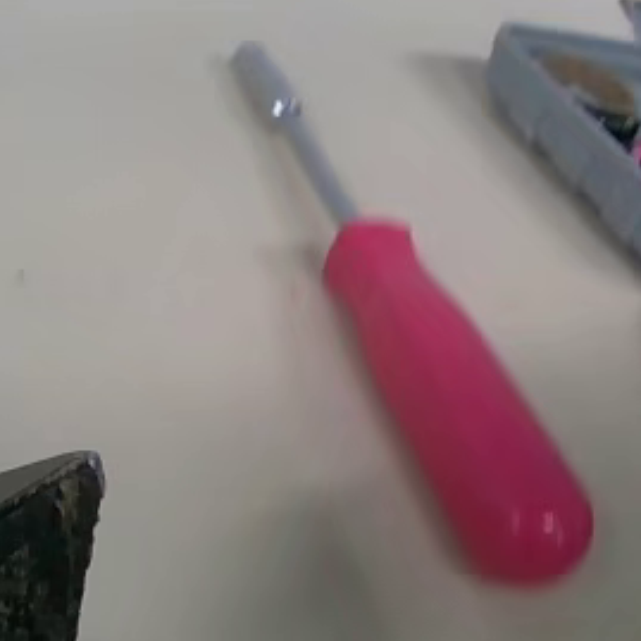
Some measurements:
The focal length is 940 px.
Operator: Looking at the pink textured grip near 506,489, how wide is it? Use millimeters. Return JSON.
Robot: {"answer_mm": 22}
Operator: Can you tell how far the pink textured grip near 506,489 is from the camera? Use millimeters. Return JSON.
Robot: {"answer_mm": 152}
